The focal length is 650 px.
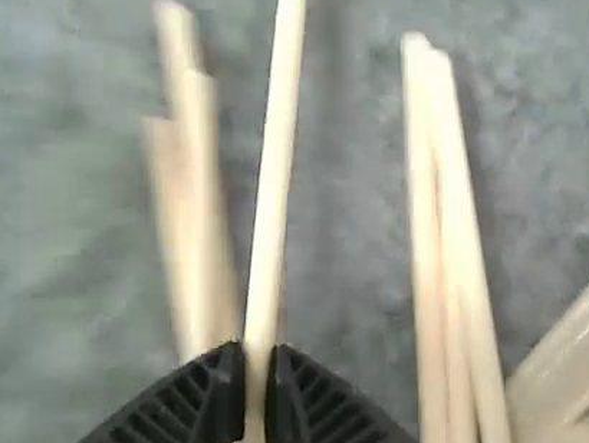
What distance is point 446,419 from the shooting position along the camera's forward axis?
15.8 cm

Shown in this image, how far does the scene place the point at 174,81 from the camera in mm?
190

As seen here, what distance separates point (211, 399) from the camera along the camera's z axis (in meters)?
0.12

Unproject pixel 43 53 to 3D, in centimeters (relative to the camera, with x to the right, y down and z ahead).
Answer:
(-7.4, -4.9, 19.4)

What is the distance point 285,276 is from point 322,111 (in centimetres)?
4.9

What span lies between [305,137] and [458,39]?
0.05 m

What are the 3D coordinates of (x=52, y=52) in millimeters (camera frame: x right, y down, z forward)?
(-71, -50, 194)

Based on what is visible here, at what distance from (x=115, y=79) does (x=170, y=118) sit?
2.0 cm

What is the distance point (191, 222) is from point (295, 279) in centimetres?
3.3

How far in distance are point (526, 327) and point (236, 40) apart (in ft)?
0.38

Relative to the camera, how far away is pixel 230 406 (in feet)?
0.39

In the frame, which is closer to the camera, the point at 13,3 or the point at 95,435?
the point at 95,435

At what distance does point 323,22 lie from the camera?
19.4cm

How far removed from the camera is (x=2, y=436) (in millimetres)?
171

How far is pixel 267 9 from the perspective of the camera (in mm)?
195

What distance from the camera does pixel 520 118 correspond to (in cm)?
19.0

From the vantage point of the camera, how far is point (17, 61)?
7.65 inches

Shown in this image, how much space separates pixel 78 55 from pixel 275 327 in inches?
4.17

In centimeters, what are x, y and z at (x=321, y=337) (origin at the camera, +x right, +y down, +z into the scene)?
(0.7, 3.2, 18.2)

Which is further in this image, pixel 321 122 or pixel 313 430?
pixel 321 122

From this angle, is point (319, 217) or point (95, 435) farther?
point (319, 217)
